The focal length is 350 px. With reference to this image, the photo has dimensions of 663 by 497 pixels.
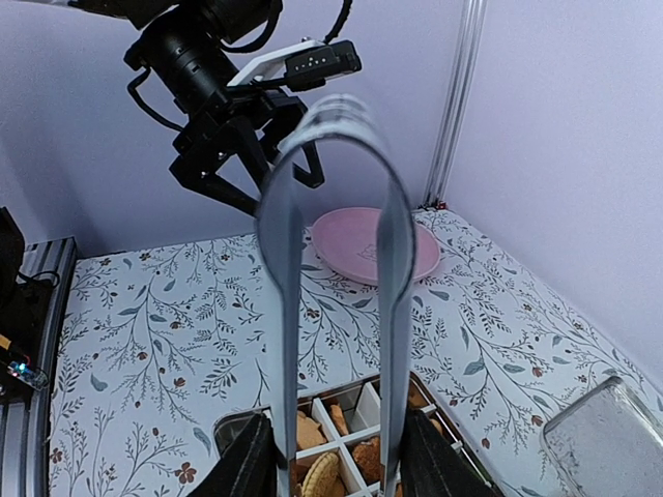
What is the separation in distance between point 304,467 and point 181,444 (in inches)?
4.66

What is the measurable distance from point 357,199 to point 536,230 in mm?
345

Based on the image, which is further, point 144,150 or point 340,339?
point 144,150

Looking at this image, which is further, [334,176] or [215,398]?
[334,176]

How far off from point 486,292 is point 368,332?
0.210 meters

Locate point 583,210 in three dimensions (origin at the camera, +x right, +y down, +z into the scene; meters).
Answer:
(0.398, -0.056, 0.460)

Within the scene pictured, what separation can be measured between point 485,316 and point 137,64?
50.1cm

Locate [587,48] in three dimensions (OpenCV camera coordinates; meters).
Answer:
(0.395, -0.306, 0.387)

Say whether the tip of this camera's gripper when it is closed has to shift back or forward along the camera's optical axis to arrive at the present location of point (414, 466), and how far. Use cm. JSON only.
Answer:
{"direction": "back", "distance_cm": 2.0}

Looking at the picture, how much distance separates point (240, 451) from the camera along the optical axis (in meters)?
0.071

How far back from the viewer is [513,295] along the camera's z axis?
19.34 inches

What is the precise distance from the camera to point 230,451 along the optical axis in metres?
0.070

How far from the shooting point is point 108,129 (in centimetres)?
43.2

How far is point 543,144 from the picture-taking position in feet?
1.667

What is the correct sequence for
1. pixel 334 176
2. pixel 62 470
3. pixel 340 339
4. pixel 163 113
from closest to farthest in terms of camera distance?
1. pixel 62 470
2. pixel 340 339
3. pixel 163 113
4. pixel 334 176

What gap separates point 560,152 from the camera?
48.1 cm

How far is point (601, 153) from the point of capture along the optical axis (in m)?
0.415

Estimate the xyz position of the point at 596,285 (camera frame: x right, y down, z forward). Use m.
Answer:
(0.419, 0.063, 0.451)

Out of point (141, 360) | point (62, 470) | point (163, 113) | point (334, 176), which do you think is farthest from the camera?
point (334, 176)

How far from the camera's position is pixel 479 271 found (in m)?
0.535

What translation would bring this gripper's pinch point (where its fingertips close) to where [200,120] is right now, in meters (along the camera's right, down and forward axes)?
(-0.095, -0.141, 0.135)

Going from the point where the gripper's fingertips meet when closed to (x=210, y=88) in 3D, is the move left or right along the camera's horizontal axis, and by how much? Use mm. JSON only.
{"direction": "left", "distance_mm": 95}

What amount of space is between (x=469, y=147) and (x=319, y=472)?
648mm

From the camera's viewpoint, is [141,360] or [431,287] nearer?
[141,360]

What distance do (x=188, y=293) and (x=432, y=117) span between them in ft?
1.827

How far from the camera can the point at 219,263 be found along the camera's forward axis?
1.576ft

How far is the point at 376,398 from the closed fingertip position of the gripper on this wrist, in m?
0.199
